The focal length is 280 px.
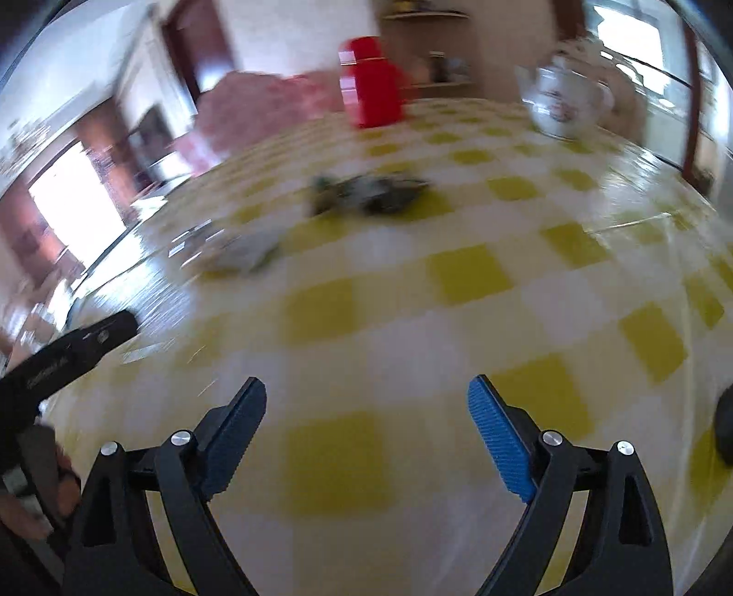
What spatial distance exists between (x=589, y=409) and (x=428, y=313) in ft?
0.41

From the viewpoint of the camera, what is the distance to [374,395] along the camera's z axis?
6.20 inches

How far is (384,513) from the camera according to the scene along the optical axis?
4.30 inches

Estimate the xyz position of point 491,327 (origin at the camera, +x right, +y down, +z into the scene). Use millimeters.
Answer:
(81, 19, 170)

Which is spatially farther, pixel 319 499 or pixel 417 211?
pixel 417 211

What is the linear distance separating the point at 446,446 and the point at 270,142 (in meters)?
0.93

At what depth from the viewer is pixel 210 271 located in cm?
29.8

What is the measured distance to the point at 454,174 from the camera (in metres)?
0.33

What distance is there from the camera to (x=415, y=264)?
0.742 ft

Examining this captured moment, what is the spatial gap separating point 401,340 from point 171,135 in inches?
139.69

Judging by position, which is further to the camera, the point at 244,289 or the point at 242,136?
the point at 242,136

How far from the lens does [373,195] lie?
294 millimetres

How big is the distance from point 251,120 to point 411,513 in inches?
54.30

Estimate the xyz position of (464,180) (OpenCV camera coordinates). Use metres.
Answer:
(0.120, -0.144, 0.312)

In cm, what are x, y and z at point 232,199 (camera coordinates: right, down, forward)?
(-24.6, -18.2, 45.7)

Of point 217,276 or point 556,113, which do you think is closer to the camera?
point 217,276

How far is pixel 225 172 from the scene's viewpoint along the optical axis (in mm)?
654

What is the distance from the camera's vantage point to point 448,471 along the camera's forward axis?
11.8 centimetres

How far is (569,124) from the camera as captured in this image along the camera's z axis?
1.096ft

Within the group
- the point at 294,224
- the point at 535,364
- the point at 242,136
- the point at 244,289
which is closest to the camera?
the point at 535,364

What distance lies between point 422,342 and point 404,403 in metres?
0.04

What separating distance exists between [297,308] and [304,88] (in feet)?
4.57

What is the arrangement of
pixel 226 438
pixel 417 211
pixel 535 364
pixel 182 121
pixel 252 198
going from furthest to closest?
1. pixel 182 121
2. pixel 252 198
3. pixel 417 211
4. pixel 535 364
5. pixel 226 438
